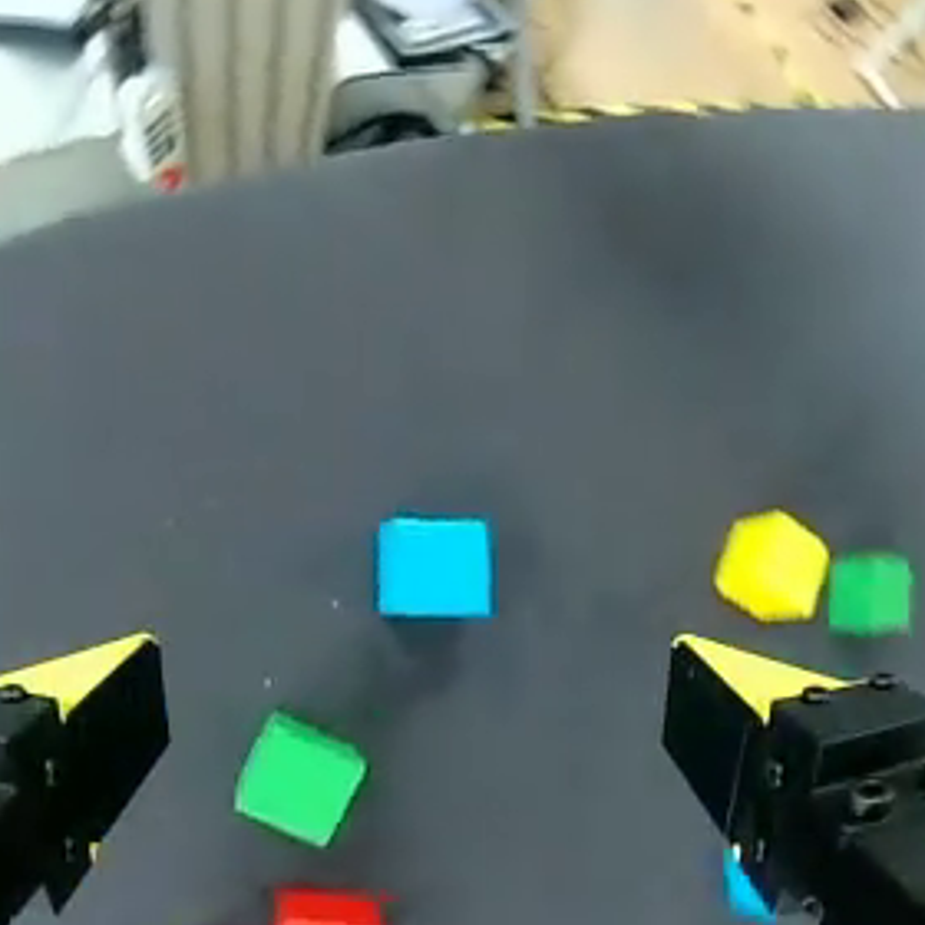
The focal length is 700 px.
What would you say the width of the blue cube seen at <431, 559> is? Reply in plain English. 34 mm, roughly.
